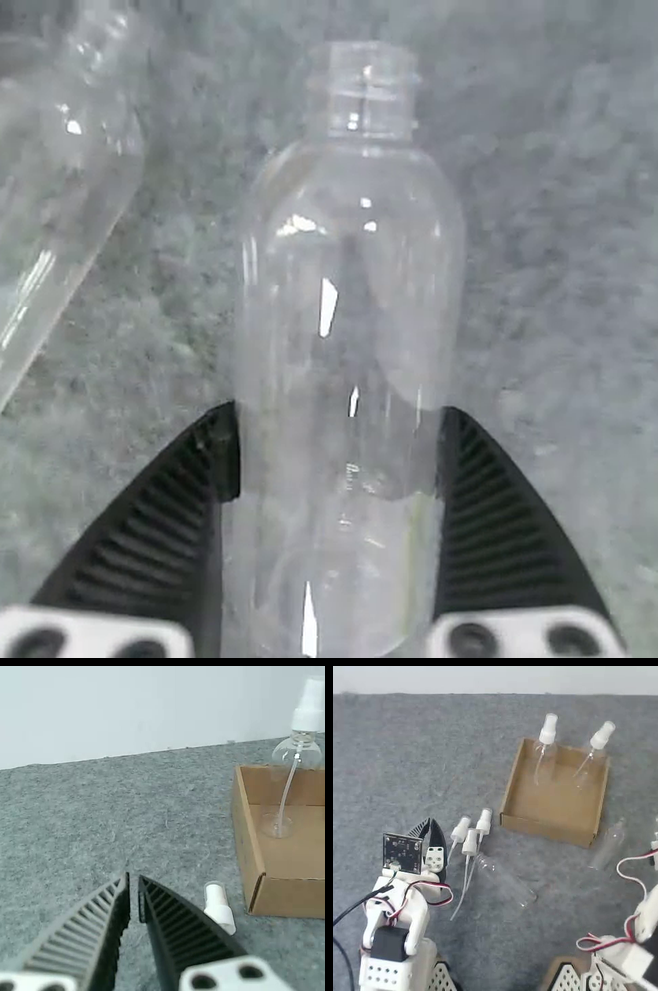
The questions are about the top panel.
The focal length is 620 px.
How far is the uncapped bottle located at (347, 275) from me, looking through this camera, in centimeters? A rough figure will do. Somewhere near 15 centimeters.
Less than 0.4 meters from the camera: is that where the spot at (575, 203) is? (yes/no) Yes
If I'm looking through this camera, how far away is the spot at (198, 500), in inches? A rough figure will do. Its depth is about 4 inches.
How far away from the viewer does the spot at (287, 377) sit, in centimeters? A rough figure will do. Looks like 15 centimeters.
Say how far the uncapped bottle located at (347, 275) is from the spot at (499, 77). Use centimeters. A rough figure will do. roughly 7 centimeters
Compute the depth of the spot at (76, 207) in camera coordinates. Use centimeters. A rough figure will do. Approximately 16 centimeters.
